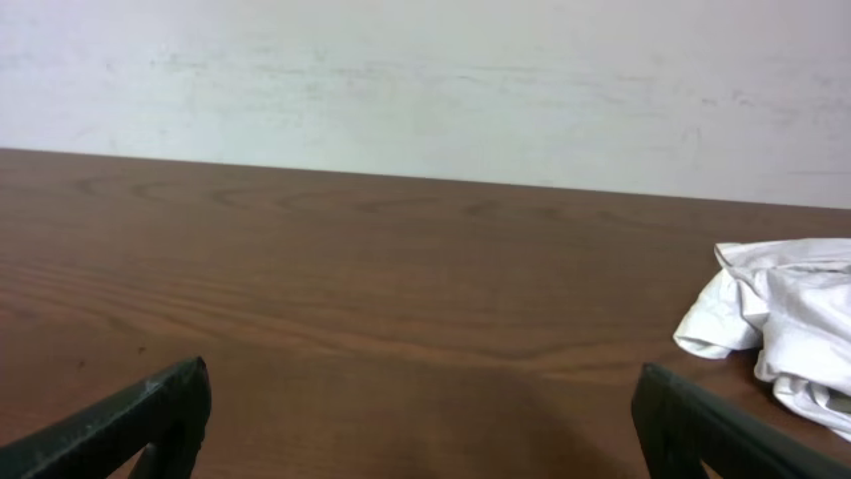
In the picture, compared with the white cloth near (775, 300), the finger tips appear lower.
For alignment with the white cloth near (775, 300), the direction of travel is right.
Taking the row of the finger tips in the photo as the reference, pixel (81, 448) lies below it.
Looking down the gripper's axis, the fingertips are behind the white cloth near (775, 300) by 20 centimetres.
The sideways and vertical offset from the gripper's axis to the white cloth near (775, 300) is 27 centimetres right and 11 centimetres down.
